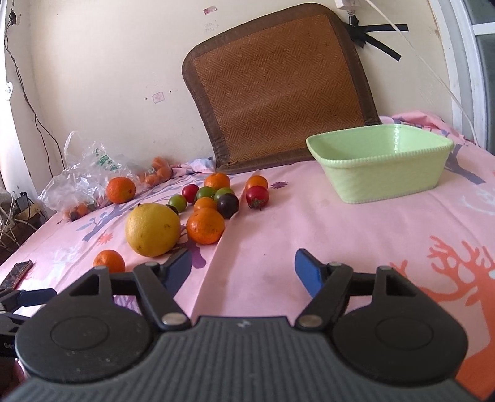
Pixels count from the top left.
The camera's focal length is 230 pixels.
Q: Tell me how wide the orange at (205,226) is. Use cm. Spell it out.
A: four centimetres
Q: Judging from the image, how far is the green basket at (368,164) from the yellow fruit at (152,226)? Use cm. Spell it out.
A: twenty-two centimetres
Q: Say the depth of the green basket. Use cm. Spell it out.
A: nineteen centimetres
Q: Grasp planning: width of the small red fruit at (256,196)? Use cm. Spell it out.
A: three centimetres
